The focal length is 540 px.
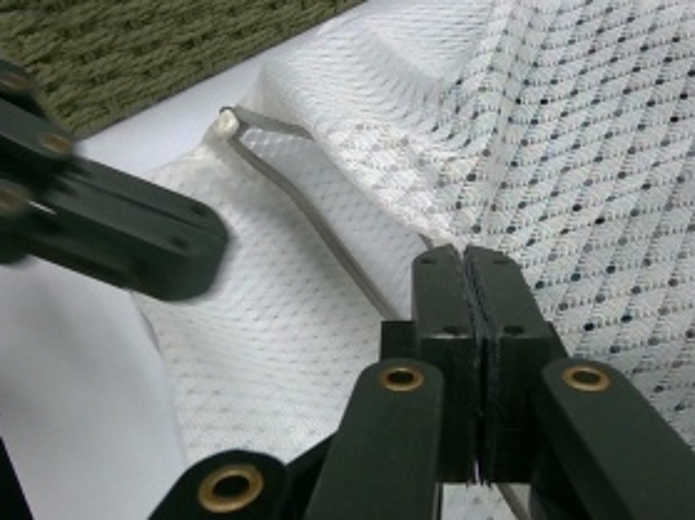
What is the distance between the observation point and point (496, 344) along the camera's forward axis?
77mm

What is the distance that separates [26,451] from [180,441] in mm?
57

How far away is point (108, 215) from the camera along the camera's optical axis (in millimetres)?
128

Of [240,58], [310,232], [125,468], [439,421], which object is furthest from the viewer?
[240,58]

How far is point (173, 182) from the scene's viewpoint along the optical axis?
0.276 metres

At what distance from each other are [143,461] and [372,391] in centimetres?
15.3

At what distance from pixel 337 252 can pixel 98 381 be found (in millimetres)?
103

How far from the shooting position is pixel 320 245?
234 millimetres

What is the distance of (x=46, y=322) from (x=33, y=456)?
2.30 inches

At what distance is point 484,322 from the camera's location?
0.279 feet

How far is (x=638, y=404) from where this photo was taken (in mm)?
60

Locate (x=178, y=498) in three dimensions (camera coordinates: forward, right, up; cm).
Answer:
(5.6, -1.6, -2.4)

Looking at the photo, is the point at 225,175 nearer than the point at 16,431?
No

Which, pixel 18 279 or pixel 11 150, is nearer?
pixel 11 150

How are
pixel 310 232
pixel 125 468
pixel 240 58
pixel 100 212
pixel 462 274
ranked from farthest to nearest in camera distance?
pixel 240 58
pixel 310 232
pixel 125 468
pixel 100 212
pixel 462 274

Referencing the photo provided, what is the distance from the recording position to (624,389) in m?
0.063

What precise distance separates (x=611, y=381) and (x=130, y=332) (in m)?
0.203

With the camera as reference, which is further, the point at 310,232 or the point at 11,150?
the point at 310,232

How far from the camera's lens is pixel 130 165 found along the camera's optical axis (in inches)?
11.71

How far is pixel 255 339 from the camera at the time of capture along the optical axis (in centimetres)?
21.7

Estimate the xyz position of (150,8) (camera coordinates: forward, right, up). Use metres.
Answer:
(0.297, -0.102, 0.132)

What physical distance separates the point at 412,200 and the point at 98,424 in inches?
5.75

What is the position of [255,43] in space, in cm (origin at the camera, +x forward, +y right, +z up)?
(34.0, -5.5, 13.3)
